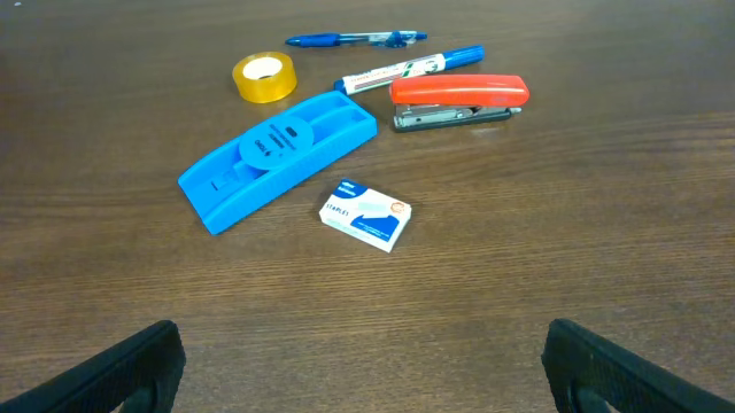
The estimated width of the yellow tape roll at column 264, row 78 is 5.4 cm.
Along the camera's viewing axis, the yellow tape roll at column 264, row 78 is 32.3 cm out.
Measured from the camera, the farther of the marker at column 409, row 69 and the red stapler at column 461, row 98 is the marker.
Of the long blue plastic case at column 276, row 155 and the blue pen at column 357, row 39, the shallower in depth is the long blue plastic case.
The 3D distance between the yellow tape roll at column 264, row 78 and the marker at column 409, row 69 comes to 12.6 cm.
